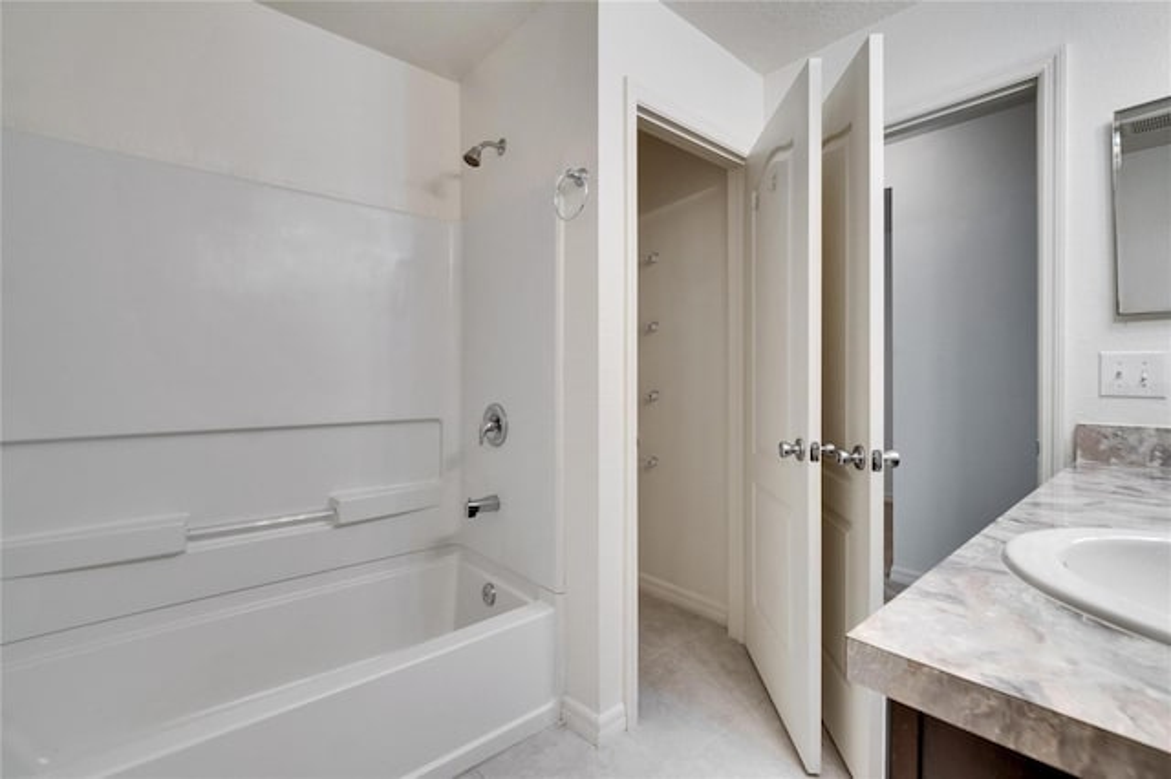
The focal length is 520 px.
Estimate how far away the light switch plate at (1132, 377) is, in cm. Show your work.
Opposite edges: (1099, 374), (1166, 374)
Real span ≈ 18.0 cm
Apparent span = 1166 - 1099 = 67 px
Depth = focal length · real span / apparent span = 520 · 18.0 / 67 = 139.7 cm
